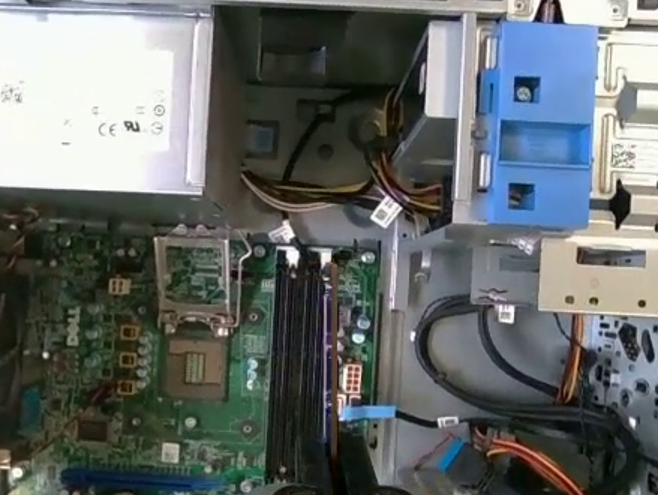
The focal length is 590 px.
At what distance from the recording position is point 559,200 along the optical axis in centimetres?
24.4

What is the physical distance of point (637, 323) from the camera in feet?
1.172

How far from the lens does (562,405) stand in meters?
0.374

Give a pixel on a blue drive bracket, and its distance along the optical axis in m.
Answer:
(537, 123), 0.247 m

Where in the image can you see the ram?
(330,393)

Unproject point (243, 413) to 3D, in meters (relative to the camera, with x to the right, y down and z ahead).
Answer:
(-0.057, 0.110, 0.384)

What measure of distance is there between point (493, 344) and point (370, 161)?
5.52 inches

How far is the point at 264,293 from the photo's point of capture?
0.389m

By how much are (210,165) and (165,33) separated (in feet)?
0.190

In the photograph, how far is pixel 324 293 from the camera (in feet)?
1.254

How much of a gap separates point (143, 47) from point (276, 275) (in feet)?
0.566

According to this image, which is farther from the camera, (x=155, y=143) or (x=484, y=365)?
(x=484, y=365)

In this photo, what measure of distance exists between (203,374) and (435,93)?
0.233 meters

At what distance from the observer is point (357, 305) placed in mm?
391

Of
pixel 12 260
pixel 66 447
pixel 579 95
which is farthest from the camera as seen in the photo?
pixel 66 447

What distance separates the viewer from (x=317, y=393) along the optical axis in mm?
381

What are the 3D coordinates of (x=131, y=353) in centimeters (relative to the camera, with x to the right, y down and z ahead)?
(-13.0, 6.9, 37.6)

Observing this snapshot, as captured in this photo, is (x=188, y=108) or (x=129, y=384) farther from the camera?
(x=129, y=384)

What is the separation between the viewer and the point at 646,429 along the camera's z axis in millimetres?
339
